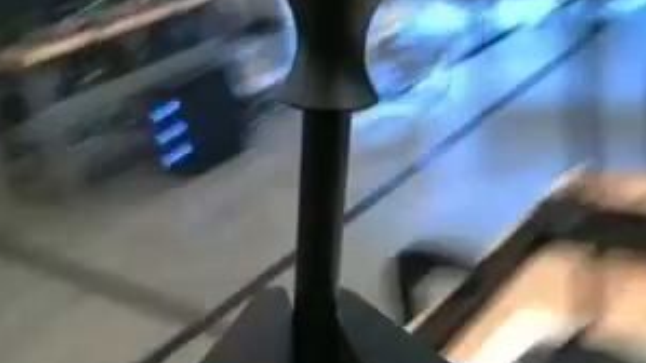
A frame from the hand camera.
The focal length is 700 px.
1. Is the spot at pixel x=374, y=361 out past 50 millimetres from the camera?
yes
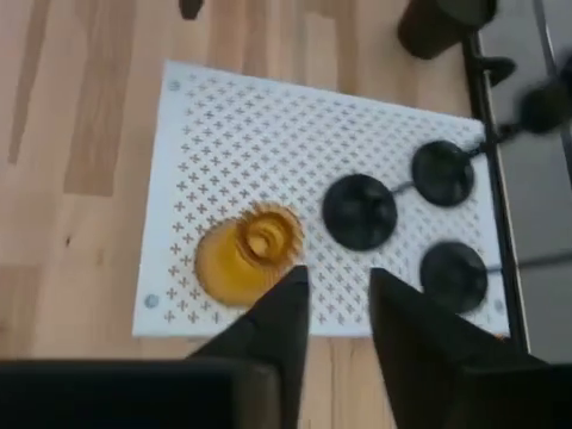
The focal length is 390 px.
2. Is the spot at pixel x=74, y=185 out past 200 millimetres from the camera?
yes
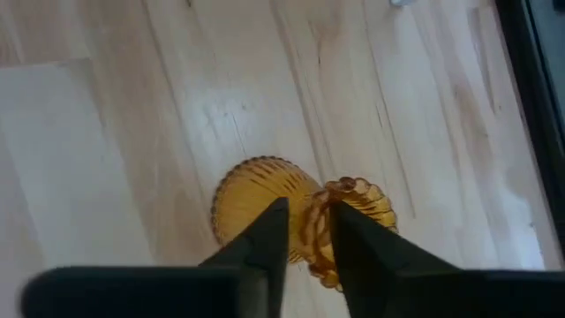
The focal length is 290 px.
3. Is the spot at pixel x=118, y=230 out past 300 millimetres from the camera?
no
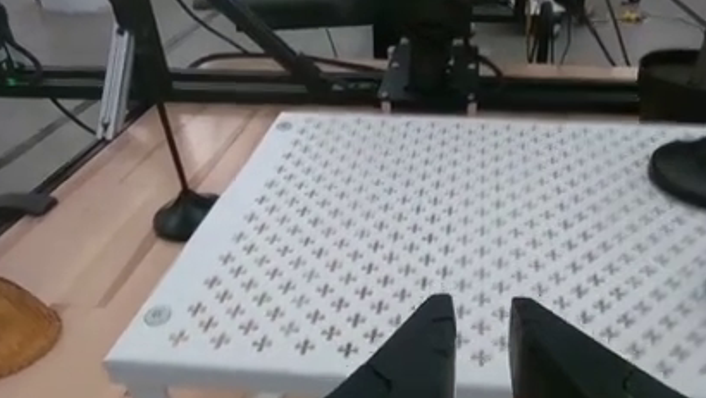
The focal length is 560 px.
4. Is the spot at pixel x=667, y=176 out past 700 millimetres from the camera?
no
